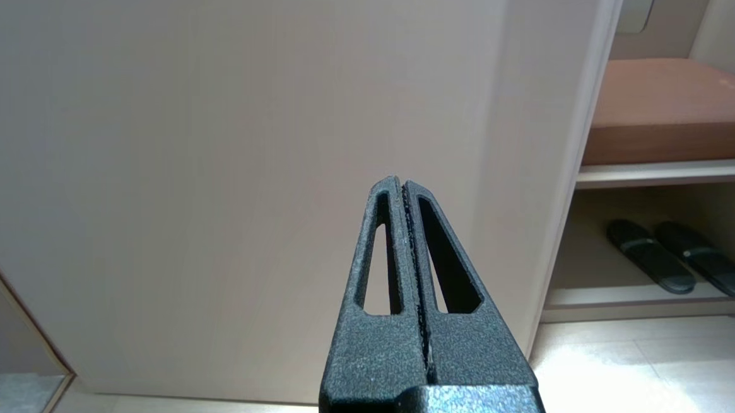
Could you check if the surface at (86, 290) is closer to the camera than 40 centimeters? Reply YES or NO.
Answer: NO
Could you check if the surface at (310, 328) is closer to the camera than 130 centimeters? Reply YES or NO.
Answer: YES
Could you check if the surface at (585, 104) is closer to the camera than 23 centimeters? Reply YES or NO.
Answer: NO
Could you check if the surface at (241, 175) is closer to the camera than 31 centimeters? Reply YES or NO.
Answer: NO
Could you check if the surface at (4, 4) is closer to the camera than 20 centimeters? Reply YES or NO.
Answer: NO
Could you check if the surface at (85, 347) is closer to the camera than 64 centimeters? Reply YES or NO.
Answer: NO
